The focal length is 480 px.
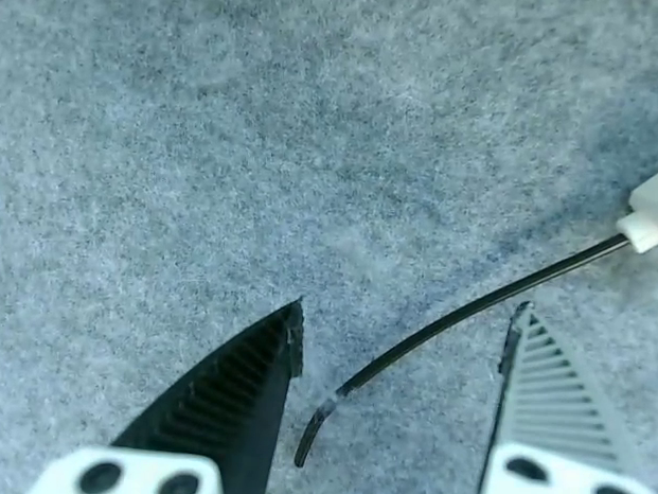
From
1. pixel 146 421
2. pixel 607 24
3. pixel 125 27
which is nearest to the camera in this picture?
pixel 146 421

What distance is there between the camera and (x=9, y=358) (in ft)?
0.664

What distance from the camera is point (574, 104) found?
0.485 ft

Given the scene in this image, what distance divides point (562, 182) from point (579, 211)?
0.034ft

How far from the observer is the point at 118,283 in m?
0.188

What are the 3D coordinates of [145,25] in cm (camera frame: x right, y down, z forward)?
(-6.6, -7.9, 17.3)

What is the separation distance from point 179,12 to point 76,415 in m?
0.164

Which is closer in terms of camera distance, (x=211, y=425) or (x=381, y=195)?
(x=211, y=425)

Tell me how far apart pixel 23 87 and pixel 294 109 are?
109 millimetres

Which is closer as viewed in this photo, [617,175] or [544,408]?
[544,408]

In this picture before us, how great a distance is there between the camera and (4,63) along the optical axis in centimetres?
18.6

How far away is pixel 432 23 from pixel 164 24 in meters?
0.093

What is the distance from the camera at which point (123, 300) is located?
18.8 cm

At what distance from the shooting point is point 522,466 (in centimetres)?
8.0

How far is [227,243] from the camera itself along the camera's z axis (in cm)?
17.6

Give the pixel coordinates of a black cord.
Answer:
(465, 307)

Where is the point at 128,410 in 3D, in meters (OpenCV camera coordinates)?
(-0.081, 0.066, 0.193)

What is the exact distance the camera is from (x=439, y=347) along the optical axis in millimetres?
163
